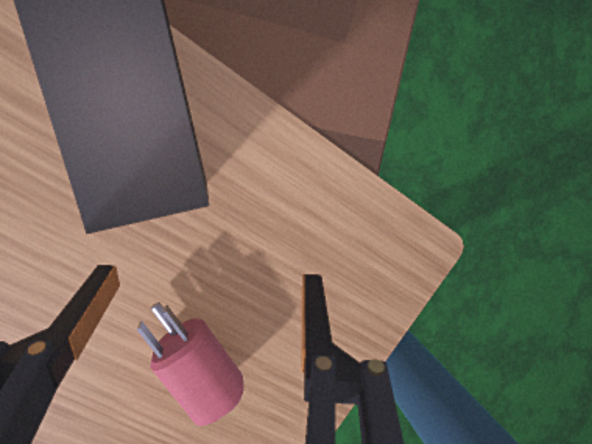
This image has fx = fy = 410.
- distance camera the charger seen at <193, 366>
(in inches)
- around 6.9 inches
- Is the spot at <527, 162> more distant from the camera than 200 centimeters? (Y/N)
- N
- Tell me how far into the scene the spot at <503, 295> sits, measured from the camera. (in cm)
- around 126.0 centimeters
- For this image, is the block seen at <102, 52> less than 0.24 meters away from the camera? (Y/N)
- Y
